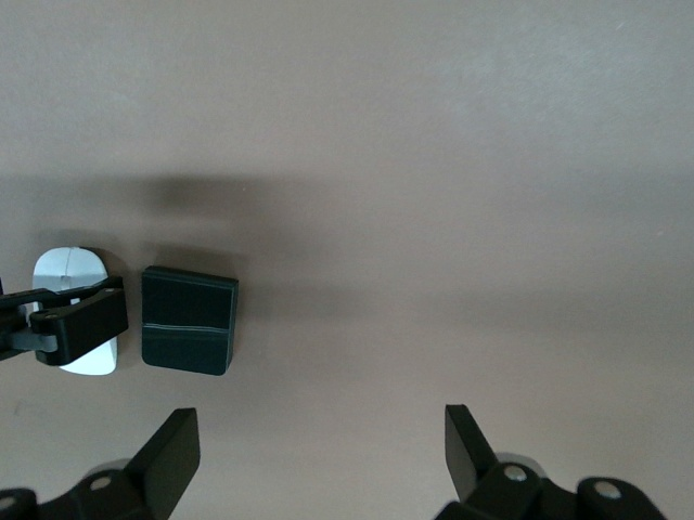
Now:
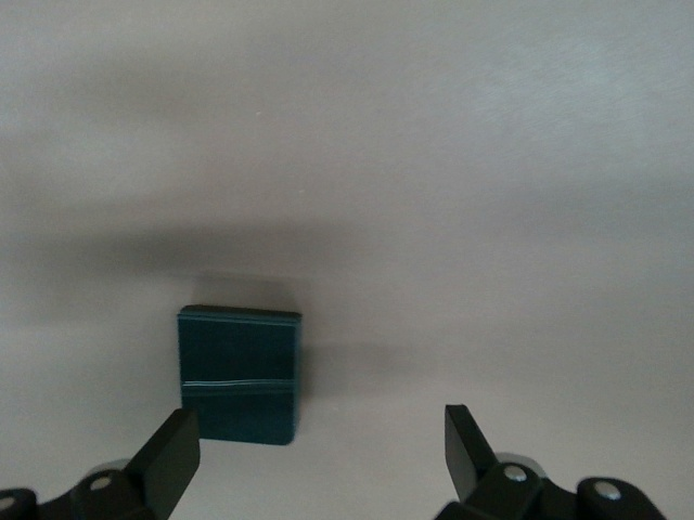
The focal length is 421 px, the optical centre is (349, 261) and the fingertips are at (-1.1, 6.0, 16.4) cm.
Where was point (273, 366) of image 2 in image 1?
[214, 318]
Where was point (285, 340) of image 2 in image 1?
[224, 300]
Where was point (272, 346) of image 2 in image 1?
[214, 302]
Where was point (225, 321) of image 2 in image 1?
[179, 281]
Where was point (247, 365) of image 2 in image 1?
[194, 315]
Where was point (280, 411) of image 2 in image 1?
[217, 351]
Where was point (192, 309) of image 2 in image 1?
[154, 269]
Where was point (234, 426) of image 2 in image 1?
[180, 358]
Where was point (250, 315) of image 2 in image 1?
[199, 278]
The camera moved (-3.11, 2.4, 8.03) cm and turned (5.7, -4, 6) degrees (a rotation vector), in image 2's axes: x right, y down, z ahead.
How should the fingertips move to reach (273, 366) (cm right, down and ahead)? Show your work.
In image 1: (214, 318)
Lens distortion: small
Corrected for the turn = (214, 318) rotated by (-5.7, 4, -6) degrees = (252, 372)
Shift in x = 252 - 273 = -21 px
Pixels from centre = 252 - 349 = -97 px
Depth = (focal length × move right - pixels from centre × move ahead) / shift = (421 × (-3.11) - (-97) × 8.03) / (-21) = (-1309.31 - (-778.91)) / (-21) = -530.4 / (-21) = 25.3 cm
Right of the camera = (x - centre x) × depth / focal length = (273 - 349) × 25.3 / 421 = -4.6 cm
Down from the camera = (y - centre y) × depth / focal length = (366 - 261) × 25.3 / 421 = 6.3 cm
From the fingertips = (right, down, depth) - fingertips = (-4.6, 6.3, 25.3) - (-1.1, 6.0, 16.4) = (-3.5, 0.3, 8.9) cm
If I closed now, would that point be between the fingertips? no
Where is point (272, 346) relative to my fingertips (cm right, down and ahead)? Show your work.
In image 1: (214, 302)
Lens distortion: small
Corrected for the turn = (214, 302) rotated by (-5.7, 4, -6) degrees = (251, 356)
Shift in x = 251 - 272 = -21 px
Pixels from centre = 251 - 349 = -98 px
Depth = (focal length × move right - pixels from centre × move ahead) / shift = (421 × (-3.11) - (-98) × 8.03) / (-21) = (-1309.31 - (-786.94)) / (-21) = -522.37 / (-21) = 24.9 cm
Right of the camera = (x - centre x) × depth / focal length = (272 - 349) × 24.9 / 421 = -4.6 cm
Down from the camera = (y - centre y) × depth / focal length = (346 - 261) × 24.9 / 421 = 5.0 cm
From the fingertips = (right, down, depth) - fingertips = (-4.6, 5.0, 24.9) - (-1.1, 6.0, 16.4) = (-3.5, -1.0, 8.5) cm
If I closed now, would that point be between the fingertips? no
